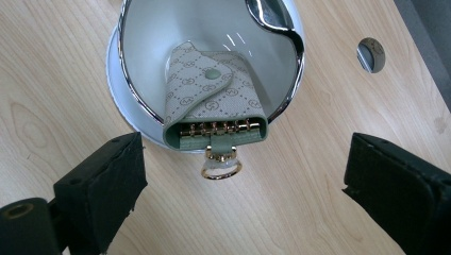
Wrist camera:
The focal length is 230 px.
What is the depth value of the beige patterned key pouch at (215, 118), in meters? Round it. 0.13 m or so.
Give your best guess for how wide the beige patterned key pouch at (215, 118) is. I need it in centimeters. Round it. Somewhere near 6 cm.
